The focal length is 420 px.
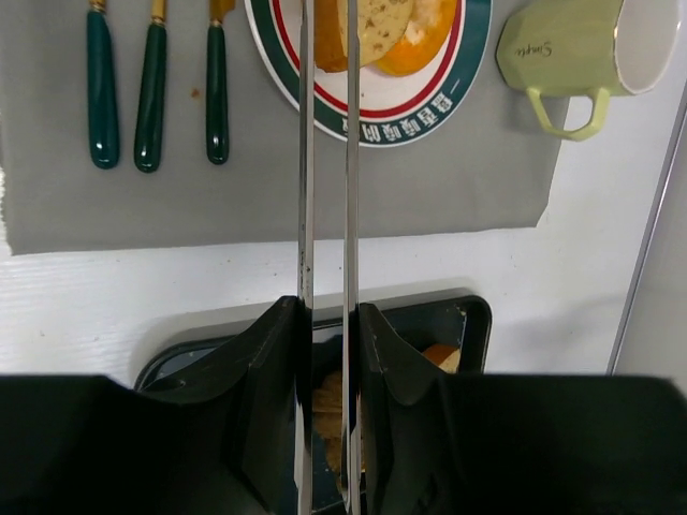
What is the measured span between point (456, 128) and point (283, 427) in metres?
0.32

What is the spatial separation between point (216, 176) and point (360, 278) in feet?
0.50

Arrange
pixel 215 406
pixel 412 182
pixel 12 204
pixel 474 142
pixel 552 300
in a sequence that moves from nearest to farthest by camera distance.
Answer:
pixel 215 406
pixel 12 204
pixel 412 182
pixel 474 142
pixel 552 300

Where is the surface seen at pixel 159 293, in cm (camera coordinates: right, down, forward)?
(-12.7, 2.2, 29.0)

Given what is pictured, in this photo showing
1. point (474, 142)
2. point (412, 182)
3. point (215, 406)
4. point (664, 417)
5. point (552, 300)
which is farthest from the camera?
point (552, 300)

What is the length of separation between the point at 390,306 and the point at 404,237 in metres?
0.07

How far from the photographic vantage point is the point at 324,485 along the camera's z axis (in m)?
0.42

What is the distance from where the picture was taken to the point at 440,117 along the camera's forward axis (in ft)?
1.09

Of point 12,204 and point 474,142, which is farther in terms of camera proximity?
point 474,142

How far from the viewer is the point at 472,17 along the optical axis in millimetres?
328

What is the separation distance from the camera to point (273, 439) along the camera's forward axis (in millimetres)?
101

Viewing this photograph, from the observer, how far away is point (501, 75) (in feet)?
1.24

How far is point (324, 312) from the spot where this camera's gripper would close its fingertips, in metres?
0.21

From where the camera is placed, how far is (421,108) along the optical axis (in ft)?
1.09

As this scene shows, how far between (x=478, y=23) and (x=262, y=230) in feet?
0.77

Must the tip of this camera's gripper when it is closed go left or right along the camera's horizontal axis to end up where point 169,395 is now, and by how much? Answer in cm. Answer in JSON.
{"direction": "left", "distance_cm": 2.0}

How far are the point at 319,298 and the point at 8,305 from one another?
210mm

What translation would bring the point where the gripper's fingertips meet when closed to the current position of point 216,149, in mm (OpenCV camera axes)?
(-76, -88, 121)

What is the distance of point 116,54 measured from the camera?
234 millimetres

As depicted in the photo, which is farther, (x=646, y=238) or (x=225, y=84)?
(x=646, y=238)

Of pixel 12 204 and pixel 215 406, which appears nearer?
pixel 215 406

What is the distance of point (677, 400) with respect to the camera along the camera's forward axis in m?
0.03

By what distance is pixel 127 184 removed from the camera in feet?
0.83

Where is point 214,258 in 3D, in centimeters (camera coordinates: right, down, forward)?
(-9.3, -0.2, 30.3)

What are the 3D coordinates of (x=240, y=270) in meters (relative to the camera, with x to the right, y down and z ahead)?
(-0.077, 0.007, 0.315)

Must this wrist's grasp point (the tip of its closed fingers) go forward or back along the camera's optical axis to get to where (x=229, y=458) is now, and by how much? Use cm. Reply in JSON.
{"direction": "back", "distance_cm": 8.4}

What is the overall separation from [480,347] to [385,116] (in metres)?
0.27
